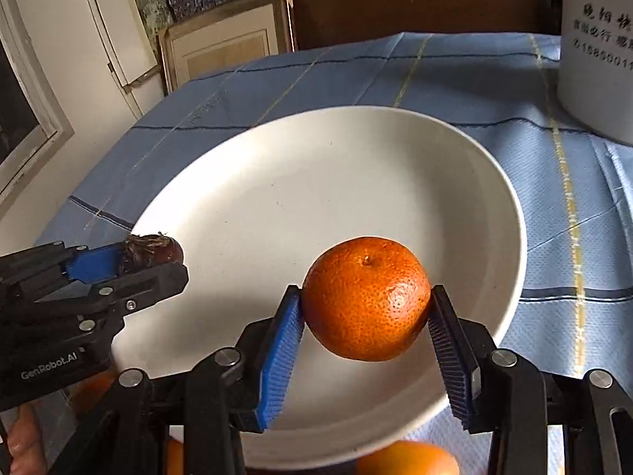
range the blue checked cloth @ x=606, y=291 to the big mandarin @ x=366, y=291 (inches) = 6
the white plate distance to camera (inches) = 10
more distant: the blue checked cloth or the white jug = white jug
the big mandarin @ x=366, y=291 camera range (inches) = 4
